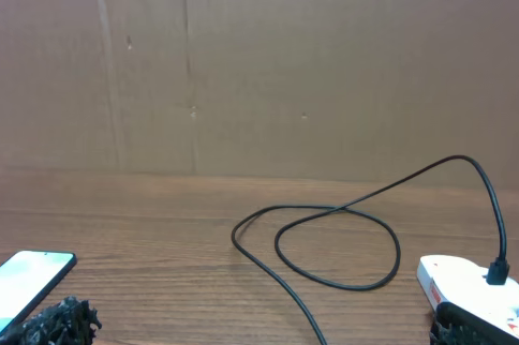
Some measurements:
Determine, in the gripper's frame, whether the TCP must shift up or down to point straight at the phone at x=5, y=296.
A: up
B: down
B

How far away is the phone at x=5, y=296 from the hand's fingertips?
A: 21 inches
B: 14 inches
B

